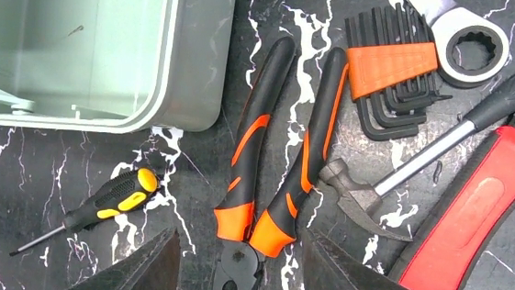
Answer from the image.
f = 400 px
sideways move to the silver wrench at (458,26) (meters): right 0.125
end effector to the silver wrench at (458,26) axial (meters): 0.130
